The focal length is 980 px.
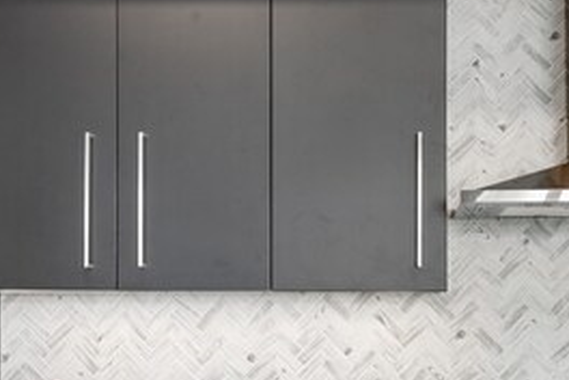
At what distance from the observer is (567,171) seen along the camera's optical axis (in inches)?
92.8

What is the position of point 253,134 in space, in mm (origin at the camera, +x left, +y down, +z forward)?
(73, -131, 2436)

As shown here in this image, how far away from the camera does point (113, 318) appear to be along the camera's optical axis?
2.76m

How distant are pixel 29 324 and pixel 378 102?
1.17 metres

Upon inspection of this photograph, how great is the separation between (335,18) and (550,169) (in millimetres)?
659

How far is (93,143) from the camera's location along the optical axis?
2484 millimetres

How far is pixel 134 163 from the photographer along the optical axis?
2468 mm

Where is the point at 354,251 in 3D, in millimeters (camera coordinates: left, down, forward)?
(-170, 149, 2376)

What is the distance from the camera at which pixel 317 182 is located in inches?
94.6

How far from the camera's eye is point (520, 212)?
8.07ft

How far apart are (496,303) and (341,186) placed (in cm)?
59

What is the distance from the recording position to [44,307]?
2.79 metres

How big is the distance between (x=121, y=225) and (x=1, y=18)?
1.93 ft

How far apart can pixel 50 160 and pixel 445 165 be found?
961 millimetres

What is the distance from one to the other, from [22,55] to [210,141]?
505mm

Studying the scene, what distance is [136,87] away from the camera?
2486 millimetres

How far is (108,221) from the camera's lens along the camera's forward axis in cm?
246

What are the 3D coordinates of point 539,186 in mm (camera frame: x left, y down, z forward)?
(-608, -10, 2300)
